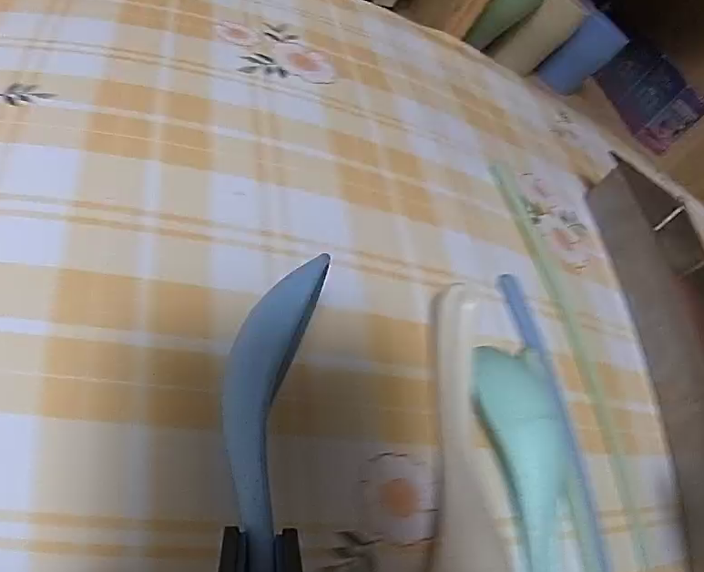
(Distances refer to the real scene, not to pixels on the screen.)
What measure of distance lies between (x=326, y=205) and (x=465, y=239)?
0.07m

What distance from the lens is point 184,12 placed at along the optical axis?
0.27 metres

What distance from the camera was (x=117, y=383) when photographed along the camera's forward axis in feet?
0.46

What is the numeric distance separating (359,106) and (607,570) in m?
0.25

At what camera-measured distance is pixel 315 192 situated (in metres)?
0.23

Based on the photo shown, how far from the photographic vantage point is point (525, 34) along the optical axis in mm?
496

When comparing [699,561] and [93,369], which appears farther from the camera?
[699,561]

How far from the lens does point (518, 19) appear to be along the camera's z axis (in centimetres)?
46.6

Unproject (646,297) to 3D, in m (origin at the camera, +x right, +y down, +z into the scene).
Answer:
(0.174, -0.001, 0.299)

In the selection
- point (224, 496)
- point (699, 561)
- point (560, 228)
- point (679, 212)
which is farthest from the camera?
point (679, 212)

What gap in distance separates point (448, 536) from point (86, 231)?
0.15 metres

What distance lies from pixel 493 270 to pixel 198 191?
0.14m

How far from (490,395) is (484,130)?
207 millimetres

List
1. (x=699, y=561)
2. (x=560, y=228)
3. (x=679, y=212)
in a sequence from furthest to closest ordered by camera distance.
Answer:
(x=679, y=212), (x=560, y=228), (x=699, y=561)

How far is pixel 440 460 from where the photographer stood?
180mm

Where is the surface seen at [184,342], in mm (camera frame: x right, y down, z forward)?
(-49, 16, 159)

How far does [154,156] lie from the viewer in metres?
0.20

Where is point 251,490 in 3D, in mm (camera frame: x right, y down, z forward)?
(-22, 46, 119)

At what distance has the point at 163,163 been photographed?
19.7cm

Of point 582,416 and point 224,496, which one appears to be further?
point 582,416

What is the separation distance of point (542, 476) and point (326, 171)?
0.485ft

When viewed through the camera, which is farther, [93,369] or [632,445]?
[632,445]

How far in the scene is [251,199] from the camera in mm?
206
